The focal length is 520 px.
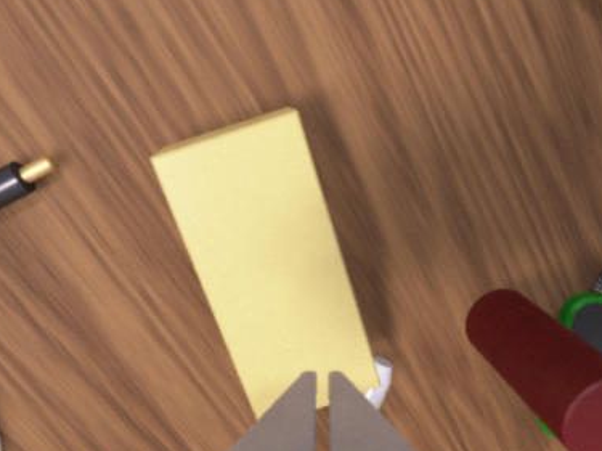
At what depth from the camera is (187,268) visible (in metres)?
0.195

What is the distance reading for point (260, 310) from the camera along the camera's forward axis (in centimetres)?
16.9

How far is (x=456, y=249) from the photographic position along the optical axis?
20.5 cm

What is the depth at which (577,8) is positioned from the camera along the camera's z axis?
18.7 cm

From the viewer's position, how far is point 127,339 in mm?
199

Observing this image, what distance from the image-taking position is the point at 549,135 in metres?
0.198

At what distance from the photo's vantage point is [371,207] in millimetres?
197

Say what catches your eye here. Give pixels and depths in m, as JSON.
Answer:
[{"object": "cylinder", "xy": [561, 377], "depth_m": 0.154}, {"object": "box", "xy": [267, 255], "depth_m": 0.164}]

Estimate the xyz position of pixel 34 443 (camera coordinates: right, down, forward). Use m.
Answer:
(-0.105, 0.087, 0.206)

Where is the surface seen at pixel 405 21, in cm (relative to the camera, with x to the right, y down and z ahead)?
(3.7, -7.1, 18.1)

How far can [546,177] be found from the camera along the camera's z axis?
0.202m
